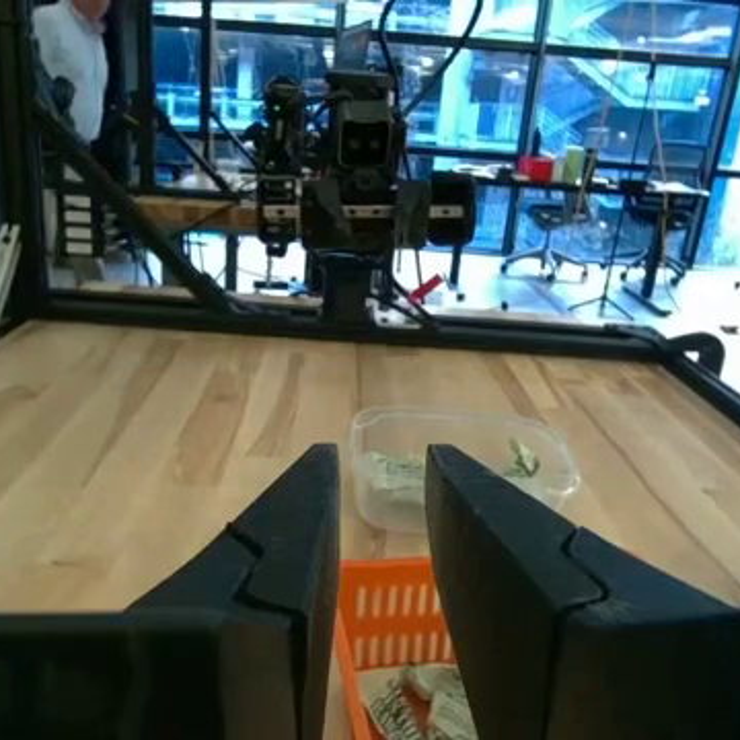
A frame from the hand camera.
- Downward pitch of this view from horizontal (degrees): 21
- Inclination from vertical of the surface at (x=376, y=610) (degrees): 14
